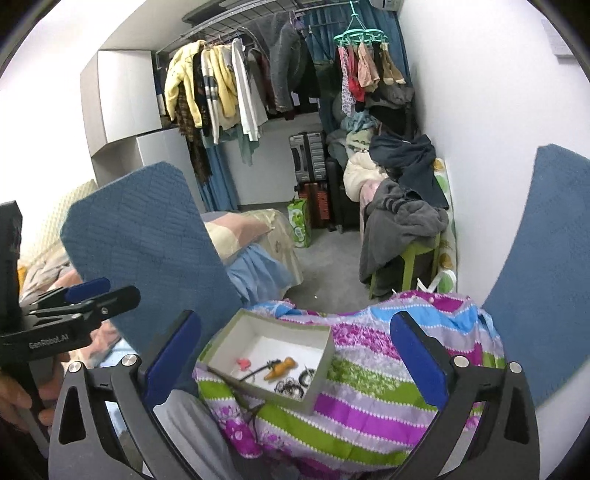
Compute the depth of the striped cloth at pixel 372,399 in camera coordinates.
Answer: The striped cloth at pixel 372,399 lies at roughly 38 centimeters from the camera.
Report the point-to-point distance between the spot at 368,429 and the spot at 388,378.
Answer: Going straight from the spot at 368,429 to the spot at 388,378 covers 13 centimeters.
Compute the depth of the spot at 259,162 in camera coordinates.
Answer: The spot at 259,162 is at a depth of 247 centimeters.
Please estimate how far the spot at 447,92 lies from the striped cloth at pixel 372,399.
Answer: The spot at 447,92 and the striped cloth at pixel 372,399 sit about 118 centimeters from each other.
If I'm looking through this camera, how far away is the spot at 447,92?
Answer: Relative to the camera, the spot at 447,92 sits at a depth of 66 centimeters.
what's the real distance the spot at 217,184 to the spot at 285,209
Answer: Between the spot at 217,184 and the spot at 285,209, the distance is 90 centimeters.
what is distance of the spot at 368,429 to the camera
Answer: The depth of the spot at 368,429 is 32 centimeters.
